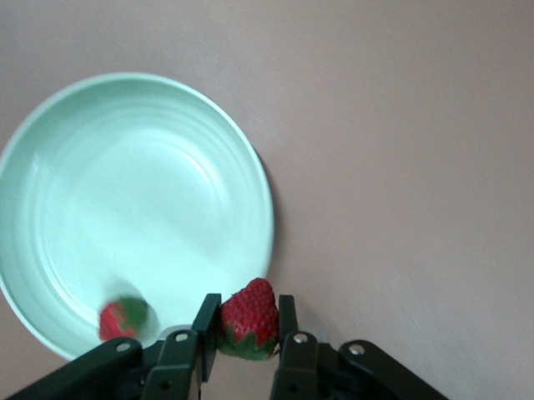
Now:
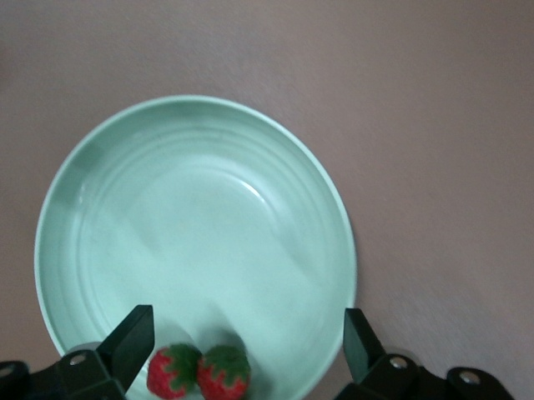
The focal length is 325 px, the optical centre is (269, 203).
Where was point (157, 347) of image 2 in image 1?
[107, 304]
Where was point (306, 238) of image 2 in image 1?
[234, 195]
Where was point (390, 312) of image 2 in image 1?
[310, 256]
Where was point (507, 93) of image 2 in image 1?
[394, 66]
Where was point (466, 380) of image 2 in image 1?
on the gripper
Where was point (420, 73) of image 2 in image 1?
[324, 52]
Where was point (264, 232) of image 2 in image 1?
[198, 192]
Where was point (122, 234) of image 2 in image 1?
[72, 203]
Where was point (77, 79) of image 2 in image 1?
[25, 66]
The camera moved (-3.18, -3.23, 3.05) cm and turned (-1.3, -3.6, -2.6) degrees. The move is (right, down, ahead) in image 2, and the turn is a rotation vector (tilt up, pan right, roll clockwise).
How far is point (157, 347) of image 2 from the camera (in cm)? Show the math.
In image 1: (107, 304)
Lens distortion: small
With the camera's turn undone = (107, 304) rotated by (1.3, 3.6, 2.6) degrees = (129, 286)
Parallax in y = 286 - 347 = -61 px
Pixels from centre = 286 - 203 = 83 px
Depth = (focal length · move down - pixels from centre · move ahead) / parallax = (325 · (-3.23) - 83 · 3.05) / (-61) = (-1049.75 - 253.15) / (-61) = -1302.9 / (-61) = 21.4 cm
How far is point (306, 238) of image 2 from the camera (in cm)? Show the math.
In image 1: (234, 195)
Lens distortion: small
With the camera's turn undone = (234, 195) rotated by (1.3, 3.6, 2.6) degrees = (255, 187)
Parallax in x = 255 - 306 = -51 px
Pixels from centre = 255 - 269 = -14 px
Depth = (focal length · move right - pixels from centre · move ahead) / parallax = (325 · (-3.18) - (-14) · 3.05) / (-51) = (-1033.5 - (-42.7)) / (-51) = -990.8 / (-51) = 19.4 cm
